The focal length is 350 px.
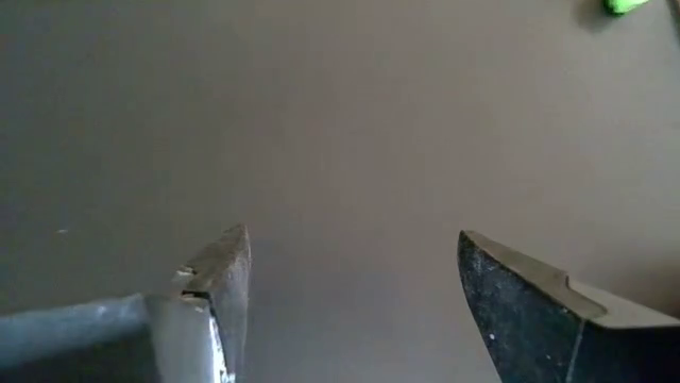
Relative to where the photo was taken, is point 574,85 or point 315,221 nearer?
point 315,221

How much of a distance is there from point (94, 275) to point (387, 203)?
140mm

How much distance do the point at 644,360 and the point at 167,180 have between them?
6.81 inches

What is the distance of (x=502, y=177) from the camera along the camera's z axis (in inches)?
7.79

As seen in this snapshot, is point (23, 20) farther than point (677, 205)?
No

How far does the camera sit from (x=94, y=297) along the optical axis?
148 mm

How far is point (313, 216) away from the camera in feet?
0.568

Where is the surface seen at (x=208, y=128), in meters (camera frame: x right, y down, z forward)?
(-0.066, -0.031, 0.173)

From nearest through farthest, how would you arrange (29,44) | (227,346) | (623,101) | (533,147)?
1. (227,346)
2. (29,44)
3. (533,147)
4. (623,101)

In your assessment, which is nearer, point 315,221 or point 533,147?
point 315,221

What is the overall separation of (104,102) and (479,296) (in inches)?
7.23

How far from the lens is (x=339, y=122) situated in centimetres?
18.7

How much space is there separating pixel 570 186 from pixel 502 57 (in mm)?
90

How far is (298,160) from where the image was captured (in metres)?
0.178

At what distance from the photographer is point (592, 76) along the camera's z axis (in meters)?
0.228

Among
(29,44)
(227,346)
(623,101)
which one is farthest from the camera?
(623,101)

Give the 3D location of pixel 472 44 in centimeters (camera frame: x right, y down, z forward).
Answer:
(8.4, -9.2, 21.5)

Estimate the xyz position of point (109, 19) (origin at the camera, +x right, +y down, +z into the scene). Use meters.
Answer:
(-0.118, -0.088, 0.177)

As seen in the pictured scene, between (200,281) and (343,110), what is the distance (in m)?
0.138

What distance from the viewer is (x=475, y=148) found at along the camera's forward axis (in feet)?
0.653

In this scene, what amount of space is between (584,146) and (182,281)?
0.785 ft

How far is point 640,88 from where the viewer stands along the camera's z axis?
9.17 inches

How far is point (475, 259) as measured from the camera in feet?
0.306
